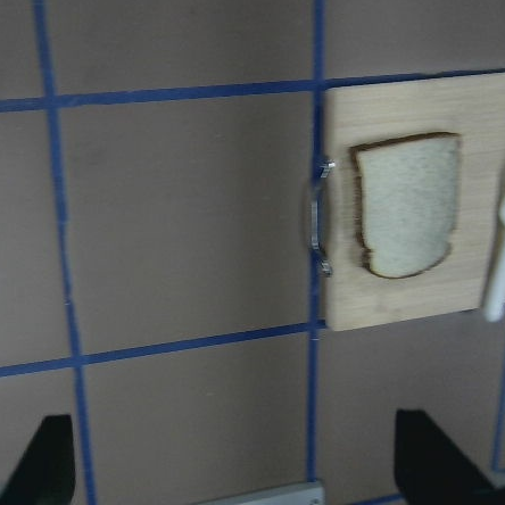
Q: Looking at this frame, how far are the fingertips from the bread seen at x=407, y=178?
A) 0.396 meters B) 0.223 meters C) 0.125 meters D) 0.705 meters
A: A) 0.396 meters
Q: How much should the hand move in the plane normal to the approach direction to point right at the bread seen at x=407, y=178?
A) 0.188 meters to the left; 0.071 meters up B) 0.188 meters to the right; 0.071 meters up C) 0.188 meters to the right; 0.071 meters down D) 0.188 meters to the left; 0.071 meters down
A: B) 0.188 meters to the right; 0.071 meters up
